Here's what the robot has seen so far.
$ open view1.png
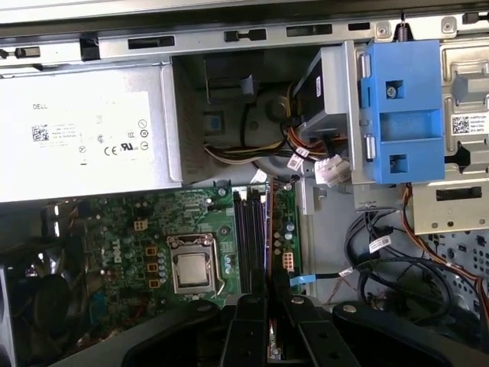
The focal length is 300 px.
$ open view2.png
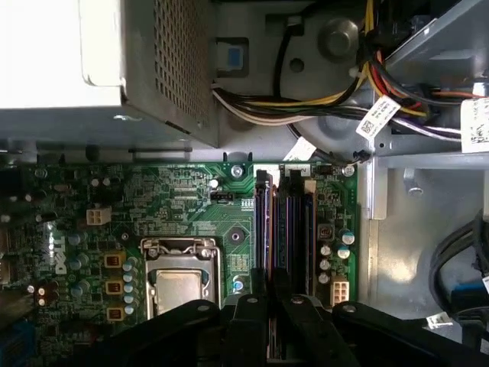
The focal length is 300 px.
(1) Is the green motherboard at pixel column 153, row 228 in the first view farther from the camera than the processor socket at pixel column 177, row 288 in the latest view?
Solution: yes
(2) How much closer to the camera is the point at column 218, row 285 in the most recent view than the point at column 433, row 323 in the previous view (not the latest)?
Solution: 97 mm
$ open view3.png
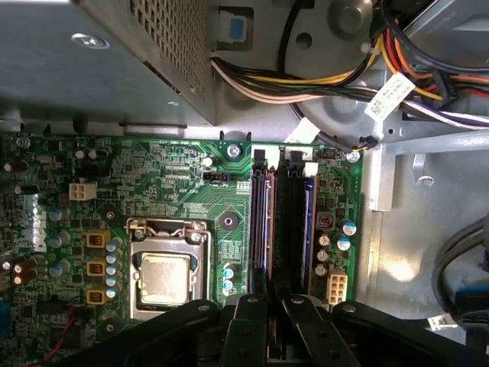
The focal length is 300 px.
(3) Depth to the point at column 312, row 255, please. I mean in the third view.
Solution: about 176 mm
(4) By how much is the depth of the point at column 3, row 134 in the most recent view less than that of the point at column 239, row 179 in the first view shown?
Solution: 153 mm
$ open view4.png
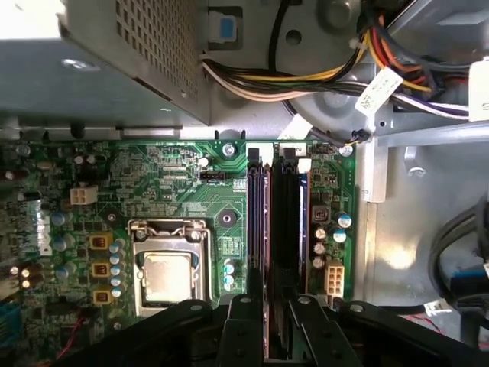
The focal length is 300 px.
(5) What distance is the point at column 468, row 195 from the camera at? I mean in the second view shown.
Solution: about 213 mm
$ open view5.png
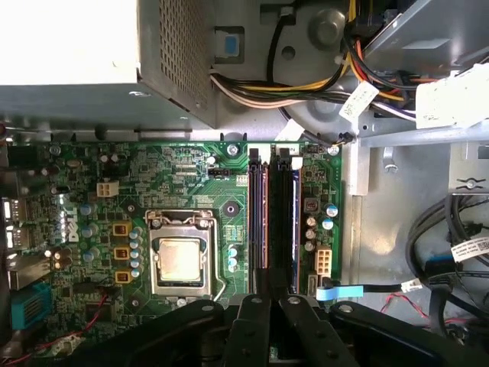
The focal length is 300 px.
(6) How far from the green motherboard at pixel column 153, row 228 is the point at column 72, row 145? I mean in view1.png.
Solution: about 165 mm
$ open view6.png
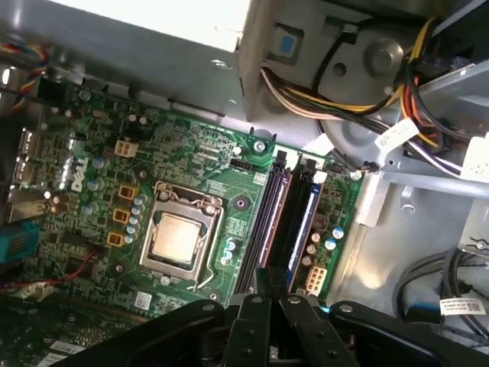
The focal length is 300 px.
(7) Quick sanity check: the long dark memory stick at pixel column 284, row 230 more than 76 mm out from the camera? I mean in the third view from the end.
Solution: yes
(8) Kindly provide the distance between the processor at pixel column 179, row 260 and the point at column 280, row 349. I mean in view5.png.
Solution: about 123 mm
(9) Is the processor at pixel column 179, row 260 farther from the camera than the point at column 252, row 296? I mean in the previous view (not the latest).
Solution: yes
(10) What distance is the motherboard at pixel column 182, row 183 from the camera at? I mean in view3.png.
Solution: about 187 mm
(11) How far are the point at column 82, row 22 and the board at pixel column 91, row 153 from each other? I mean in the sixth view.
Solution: about 153 mm
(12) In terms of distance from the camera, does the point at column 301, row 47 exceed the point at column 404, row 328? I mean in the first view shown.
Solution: yes
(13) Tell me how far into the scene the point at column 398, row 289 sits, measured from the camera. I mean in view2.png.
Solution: about 219 mm
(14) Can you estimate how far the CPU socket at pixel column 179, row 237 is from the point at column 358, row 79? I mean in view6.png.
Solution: about 175 mm
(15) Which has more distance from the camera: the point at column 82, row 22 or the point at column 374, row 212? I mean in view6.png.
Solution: the point at column 374, row 212
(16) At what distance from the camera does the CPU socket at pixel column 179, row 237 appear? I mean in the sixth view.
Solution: about 221 mm
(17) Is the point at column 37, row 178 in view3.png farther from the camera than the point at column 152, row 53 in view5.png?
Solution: yes
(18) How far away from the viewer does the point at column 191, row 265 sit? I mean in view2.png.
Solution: about 200 mm
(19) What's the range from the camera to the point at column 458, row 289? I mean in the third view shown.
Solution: about 203 mm
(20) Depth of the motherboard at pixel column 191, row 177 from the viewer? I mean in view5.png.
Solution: about 222 mm
